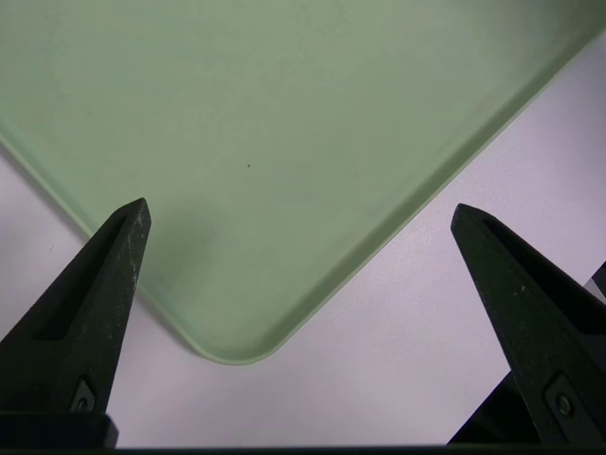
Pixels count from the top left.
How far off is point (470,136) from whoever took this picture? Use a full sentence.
From the viewpoint of this photo, point (470,136) is 28.1 centimetres away.
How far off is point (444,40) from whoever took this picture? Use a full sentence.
From the viewpoint of this photo, point (444,40) is 27.4 centimetres away.
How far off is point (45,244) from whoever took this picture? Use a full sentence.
From the viewpoint of this photo, point (45,244) is 20.0 centimetres away.
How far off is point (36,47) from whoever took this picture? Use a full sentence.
From the viewpoint of this photo, point (36,47) is 19.6 centimetres away.
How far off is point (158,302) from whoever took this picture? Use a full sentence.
From the viewpoint of this photo, point (158,302) is 21.5 centimetres away.
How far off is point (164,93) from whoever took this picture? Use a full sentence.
From the viewpoint of this photo, point (164,93) is 21.7 centimetres away.
